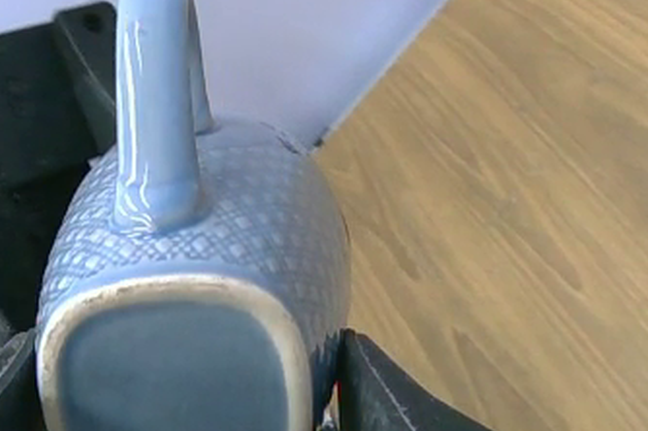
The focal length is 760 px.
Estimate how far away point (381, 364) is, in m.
0.122
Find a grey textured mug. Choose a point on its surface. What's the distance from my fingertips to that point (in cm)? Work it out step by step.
Where the fingertips would meet: at (195, 351), depth ≈ 14.9 cm
Grey textured mug: at (196, 294), depth ≈ 11.1 cm
Ahead = object depth - fingertip depth = 11.1 - 14.9 = -3.8 cm
Right of the fingertips ≈ 0.2 cm
Down from the fingertips ≈ -1.3 cm
Total distance = √(ahead² + right² + down²) = √((-3.8)² + 0.2² + (-1.3)²) = 4.0 cm
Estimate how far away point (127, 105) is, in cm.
12.5
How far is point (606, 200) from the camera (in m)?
0.406
